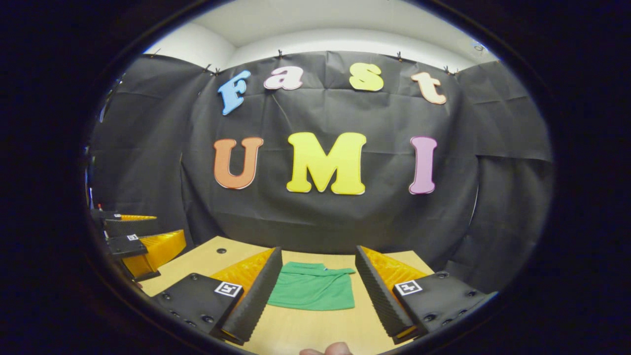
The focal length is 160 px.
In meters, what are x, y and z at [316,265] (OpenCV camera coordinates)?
(0.000, 0.422, 0.609)

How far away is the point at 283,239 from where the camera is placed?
29.61 inches

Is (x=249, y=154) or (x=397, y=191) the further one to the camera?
(x=249, y=154)

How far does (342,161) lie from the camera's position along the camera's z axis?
0.70m

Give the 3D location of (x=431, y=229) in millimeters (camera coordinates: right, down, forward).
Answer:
(614, 288, 640)

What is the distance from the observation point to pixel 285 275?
51.4 cm

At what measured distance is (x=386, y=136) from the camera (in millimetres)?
677

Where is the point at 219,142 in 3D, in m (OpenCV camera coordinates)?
(-0.541, -0.248, 0.741)

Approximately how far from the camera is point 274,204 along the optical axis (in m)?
0.75

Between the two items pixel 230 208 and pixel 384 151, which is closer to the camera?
pixel 384 151

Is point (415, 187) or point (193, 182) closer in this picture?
point (415, 187)

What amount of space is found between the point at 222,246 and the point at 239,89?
1.04 metres

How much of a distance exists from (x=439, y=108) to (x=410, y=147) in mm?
407

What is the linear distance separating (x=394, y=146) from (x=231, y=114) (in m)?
0.89

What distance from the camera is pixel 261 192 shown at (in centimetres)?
75.5

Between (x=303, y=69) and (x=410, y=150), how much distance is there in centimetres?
80.8

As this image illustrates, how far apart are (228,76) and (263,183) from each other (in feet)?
2.90

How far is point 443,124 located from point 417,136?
24.2 cm

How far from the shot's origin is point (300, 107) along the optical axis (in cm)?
73.3

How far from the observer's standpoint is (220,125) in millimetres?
737

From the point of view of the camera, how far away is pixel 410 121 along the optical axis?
0.66 m
